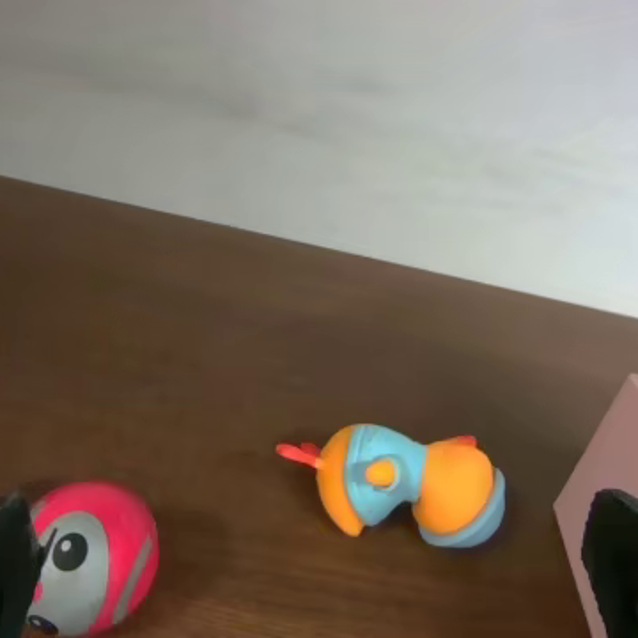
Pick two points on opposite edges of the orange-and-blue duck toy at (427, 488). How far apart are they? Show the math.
Real size ≈ 9.6 cm
Edges: (318, 475), (503, 497)
Size in pixels = √((503 − 318)² + (497 − 475)²) = 186 px
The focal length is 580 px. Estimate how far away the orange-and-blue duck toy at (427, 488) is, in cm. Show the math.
Depth = focal length × real size / size in pixels = 580 × 9.6 / 186 = 29.9 cm
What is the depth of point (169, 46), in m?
0.549
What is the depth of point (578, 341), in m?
0.543
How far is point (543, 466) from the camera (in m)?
0.381
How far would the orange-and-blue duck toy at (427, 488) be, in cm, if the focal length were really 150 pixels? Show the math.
Depth = focal length × real size / size in pixels = 150 × 9.6 / 186 = 7.7 cm
